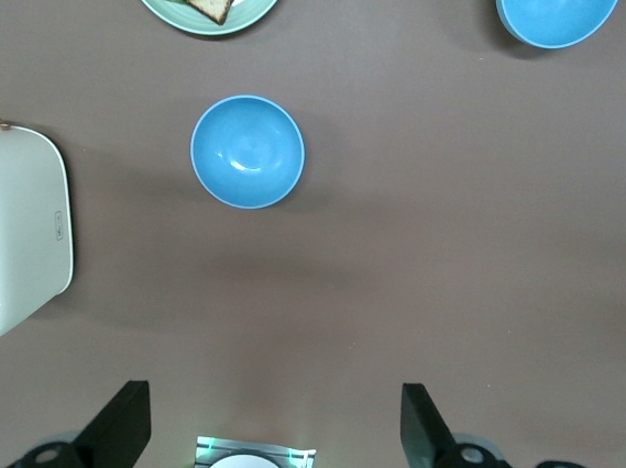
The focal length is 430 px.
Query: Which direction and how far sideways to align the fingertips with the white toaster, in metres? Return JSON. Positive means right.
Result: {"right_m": -0.307}
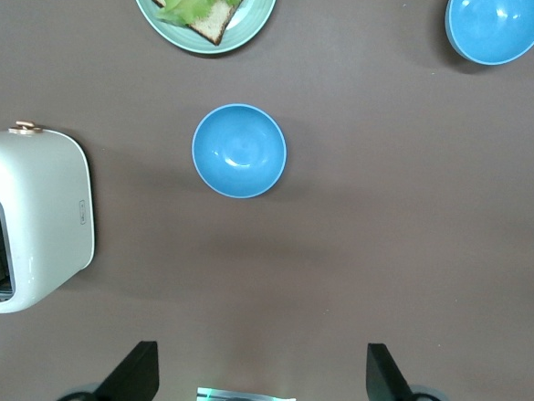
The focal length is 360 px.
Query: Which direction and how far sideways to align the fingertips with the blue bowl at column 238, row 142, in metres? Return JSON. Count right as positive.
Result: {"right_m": -0.064}
